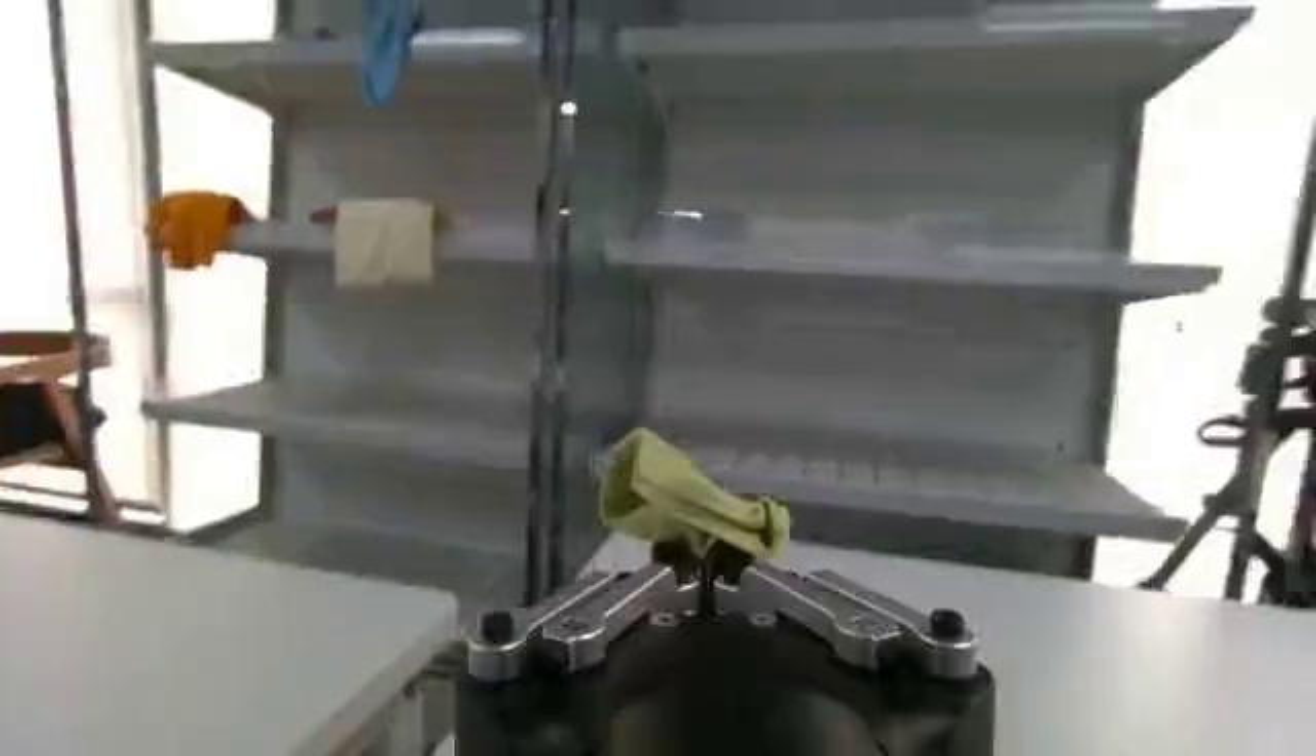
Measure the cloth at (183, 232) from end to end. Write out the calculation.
Actual size: about 15.8 cm
Edges: (163, 253), (221, 195)
Size in the image = sqrt((221 - 163)^2 + (253 - 195)^2) = 82 px
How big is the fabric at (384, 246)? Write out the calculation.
Actual size: about 14.9 cm
Edges: (384, 200), (384, 284)
Size in the image = 284 - 200 = 84 px
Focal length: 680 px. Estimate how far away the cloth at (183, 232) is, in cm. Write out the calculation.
Distance = focal length * actual size / size in the image = 680 * 15.8 / 82 = 131.0 cm
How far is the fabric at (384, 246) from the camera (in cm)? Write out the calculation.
Distance = focal length * actual size / size in the image = 680 * 14.9 / 84 = 120.6 cm
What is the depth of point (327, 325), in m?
1.67
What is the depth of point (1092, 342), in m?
1.30
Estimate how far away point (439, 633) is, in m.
0.48
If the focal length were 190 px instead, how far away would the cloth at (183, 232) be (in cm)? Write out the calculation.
Distance = focal length * actual size / size in the image = 190 * 15.8 / 82 = 36.6 cm
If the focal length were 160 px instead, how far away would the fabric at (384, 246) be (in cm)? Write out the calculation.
Distance = focal length * actual size / size in the image = 160 * 14.9 / 84 = 28.4 cm
